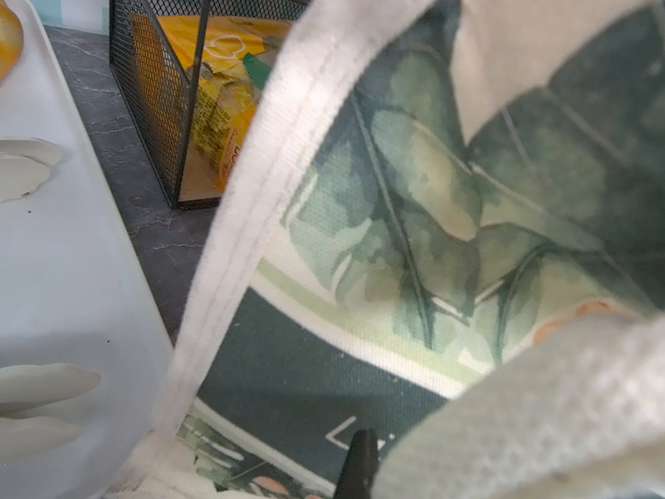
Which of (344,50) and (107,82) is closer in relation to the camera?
(344,50)

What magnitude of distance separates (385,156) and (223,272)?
44 millimetres

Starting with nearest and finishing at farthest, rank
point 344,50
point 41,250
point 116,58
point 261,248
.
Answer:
1. point 344,50
2. point 261,248
3. point 41,250
4. point 116,58

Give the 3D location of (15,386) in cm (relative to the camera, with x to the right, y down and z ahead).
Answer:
(-12.6, 5.1, 17.8)

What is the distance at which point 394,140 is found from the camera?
2.78 inches

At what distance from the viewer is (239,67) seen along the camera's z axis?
29.0 cm

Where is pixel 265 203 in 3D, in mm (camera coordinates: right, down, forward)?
(-13, -9, 78)

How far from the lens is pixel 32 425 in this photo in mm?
177

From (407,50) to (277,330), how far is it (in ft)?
0.216

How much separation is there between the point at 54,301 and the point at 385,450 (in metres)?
0.207

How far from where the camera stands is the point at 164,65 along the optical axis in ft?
0.882

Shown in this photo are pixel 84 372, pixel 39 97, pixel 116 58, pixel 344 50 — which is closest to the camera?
pixel 344 50

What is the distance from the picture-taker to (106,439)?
202 mm

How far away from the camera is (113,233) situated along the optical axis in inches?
10.27

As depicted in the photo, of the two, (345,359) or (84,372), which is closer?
(345,359)

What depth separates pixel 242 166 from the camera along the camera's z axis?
75 millimetres

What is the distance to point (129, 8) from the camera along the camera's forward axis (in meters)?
0.303

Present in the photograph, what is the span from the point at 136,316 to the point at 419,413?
0.634 feet

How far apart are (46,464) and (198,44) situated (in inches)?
7.75

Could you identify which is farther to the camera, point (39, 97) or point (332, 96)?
point (39, 97)

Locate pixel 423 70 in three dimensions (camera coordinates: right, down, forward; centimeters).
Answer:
(1.6, -2.9, 6.2)

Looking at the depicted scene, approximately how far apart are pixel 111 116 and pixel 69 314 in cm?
16.6

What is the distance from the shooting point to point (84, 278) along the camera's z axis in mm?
242
